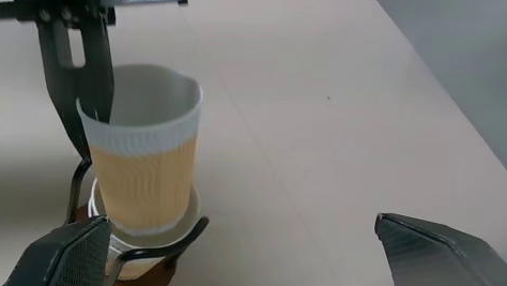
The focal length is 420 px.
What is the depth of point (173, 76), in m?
0.244
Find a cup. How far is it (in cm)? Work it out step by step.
Location: (141, 151)
Edges: (89, 144), (194, 155)
Size in the image = √((194 - 89)² + (155 - 144)²) = 106 px
Actual size ≈ 6.1 cm
Depth = focal length · actual size / size in the image = 420 · 6.1 / 106 = 24.2 cm
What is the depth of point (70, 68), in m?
0.220
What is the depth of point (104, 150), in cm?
22.7
